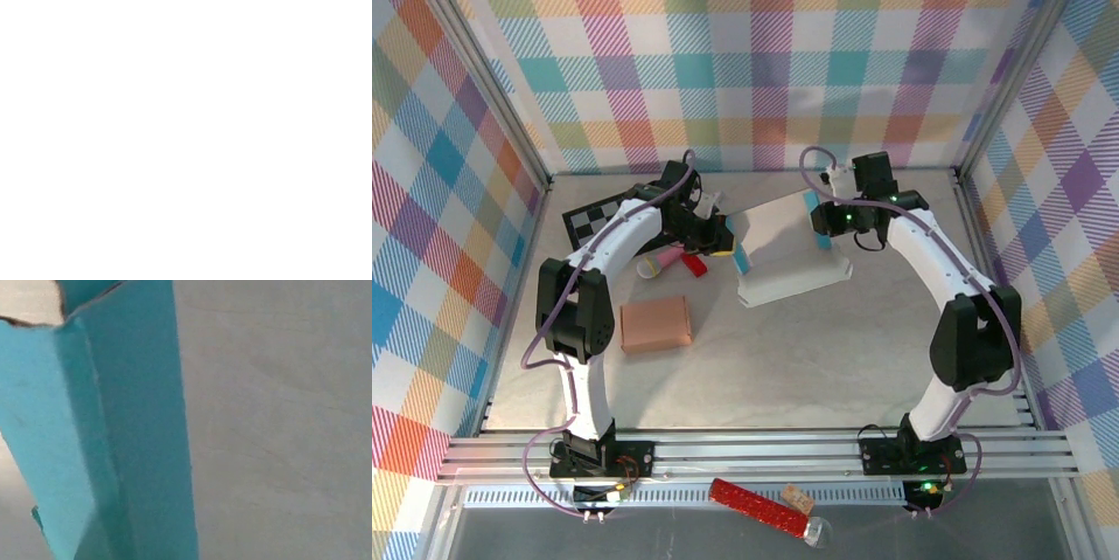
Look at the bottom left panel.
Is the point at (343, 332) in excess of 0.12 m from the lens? yes
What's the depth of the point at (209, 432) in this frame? Estimated at 0.292 m.
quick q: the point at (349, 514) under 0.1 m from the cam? no
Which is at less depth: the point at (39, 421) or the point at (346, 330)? The point at (39, 421) is closest.
